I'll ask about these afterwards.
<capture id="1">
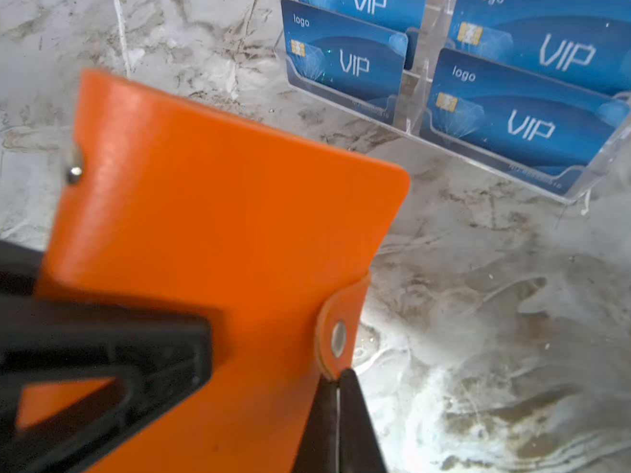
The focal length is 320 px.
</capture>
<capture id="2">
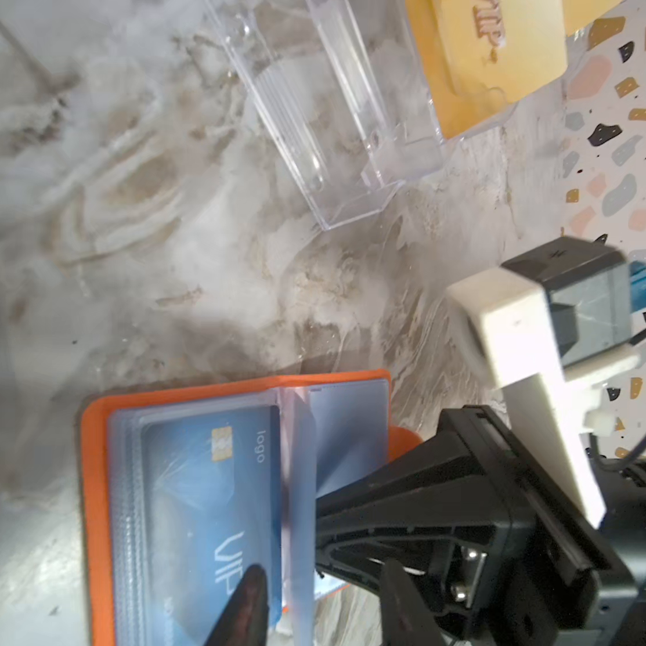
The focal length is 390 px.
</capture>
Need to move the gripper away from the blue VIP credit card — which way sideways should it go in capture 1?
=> Left
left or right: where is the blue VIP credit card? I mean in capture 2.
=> Left
